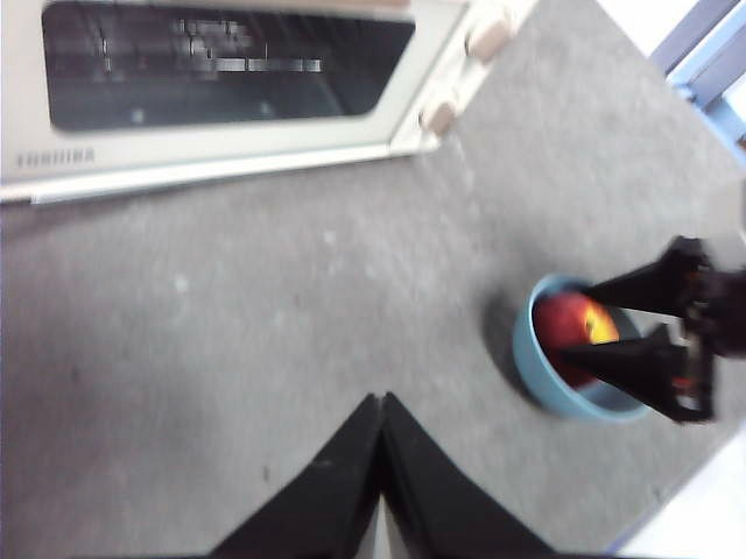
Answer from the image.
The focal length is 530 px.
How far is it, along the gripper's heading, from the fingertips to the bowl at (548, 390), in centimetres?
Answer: about 24.1cm
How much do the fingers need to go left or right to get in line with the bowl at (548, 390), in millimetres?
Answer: right: 125mm
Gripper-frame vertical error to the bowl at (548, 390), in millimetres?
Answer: down: 148mm
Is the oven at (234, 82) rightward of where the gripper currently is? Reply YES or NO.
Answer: NO
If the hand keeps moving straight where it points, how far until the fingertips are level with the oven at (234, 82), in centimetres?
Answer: about 25.0cm
